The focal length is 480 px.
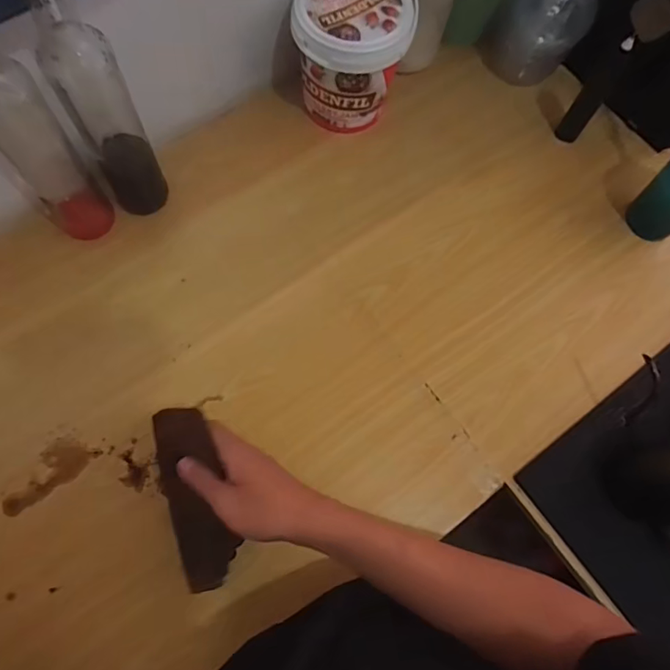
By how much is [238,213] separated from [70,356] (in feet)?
0.804

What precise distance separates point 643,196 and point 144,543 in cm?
67.6

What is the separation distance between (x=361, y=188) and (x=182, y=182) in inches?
8.57

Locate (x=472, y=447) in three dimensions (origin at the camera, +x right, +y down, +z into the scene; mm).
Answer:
(144, 118, 507)

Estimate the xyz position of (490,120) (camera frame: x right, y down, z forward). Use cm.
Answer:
(20.7, -28.7, 65.7)

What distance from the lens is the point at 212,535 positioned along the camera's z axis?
1.357 feet

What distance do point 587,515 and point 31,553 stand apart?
1.799 ft

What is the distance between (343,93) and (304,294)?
0.232 m

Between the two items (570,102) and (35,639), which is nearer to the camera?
(35,639)

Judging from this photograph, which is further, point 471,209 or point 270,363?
point 471,209

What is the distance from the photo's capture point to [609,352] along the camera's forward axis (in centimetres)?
54.8

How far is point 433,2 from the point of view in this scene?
0.587 metres

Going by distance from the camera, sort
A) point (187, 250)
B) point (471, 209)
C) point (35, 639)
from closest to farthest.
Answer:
point (35, 639)
point (187, 250)
point (471, 209)

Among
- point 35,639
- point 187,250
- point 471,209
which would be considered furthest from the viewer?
point 471,209

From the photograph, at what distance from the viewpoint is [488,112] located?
661mm

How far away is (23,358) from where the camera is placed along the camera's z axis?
1.620 ft

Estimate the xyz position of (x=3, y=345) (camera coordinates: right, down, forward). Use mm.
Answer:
(-345, 11, 496)

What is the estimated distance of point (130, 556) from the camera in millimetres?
454

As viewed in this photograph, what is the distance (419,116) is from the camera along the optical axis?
65.2cm

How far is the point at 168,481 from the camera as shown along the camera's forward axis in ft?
1.399

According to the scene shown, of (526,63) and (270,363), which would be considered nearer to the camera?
(270,363)

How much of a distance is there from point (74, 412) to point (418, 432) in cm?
35.5

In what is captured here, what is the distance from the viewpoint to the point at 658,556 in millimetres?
480
